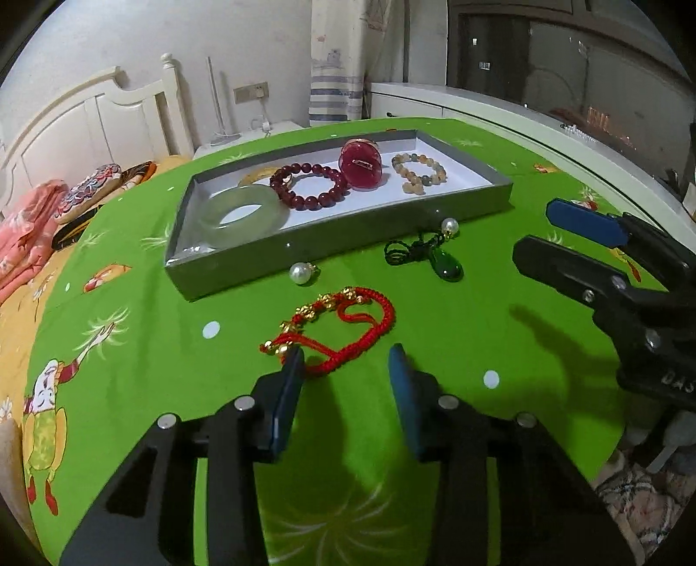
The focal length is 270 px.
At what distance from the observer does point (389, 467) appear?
3.74 inches

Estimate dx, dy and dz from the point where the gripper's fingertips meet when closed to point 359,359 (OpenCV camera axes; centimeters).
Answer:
(0.6, 0.2, 0.2)

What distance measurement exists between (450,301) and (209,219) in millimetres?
203

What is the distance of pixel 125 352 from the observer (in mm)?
133

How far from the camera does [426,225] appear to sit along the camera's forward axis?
19.6cm

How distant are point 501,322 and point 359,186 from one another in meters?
0.173

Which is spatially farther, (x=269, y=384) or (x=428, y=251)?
(x=428, y=251)

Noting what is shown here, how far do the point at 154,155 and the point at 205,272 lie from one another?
135.6 centimetres

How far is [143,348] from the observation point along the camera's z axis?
13.5 cm

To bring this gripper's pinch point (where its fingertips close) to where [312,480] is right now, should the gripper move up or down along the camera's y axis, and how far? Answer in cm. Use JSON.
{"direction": "down", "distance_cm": 4.7}

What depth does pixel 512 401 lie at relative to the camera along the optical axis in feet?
0.358

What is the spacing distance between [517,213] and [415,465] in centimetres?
24.2

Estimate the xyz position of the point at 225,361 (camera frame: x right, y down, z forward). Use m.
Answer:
(-0.067, 0.041, 0.133)

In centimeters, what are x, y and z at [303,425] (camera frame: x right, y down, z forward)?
(-2.0, 6.3, 11.0)

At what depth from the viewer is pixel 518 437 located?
58mm

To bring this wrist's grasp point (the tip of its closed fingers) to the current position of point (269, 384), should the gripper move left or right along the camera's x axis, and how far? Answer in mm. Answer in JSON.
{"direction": "left", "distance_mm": 28}

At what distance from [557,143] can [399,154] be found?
0.337m

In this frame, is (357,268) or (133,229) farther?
(133,229)

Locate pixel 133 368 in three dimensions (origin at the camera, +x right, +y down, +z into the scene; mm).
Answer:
(-136, 52, 125)

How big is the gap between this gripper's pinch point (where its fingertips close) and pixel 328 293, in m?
0.046

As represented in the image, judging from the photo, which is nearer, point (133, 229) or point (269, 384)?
point (269, 384)

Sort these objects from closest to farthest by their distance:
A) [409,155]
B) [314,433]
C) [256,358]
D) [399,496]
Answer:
[399,496]
[314,433]
[256,358]
[409,155]

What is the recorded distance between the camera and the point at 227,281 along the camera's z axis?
0.164 meters

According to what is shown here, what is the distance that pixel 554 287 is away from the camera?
0.085 meters

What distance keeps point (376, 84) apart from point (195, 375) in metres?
0.992

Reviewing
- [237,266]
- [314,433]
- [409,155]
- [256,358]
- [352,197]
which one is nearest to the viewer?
[314,433]

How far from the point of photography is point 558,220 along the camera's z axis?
12.9cm
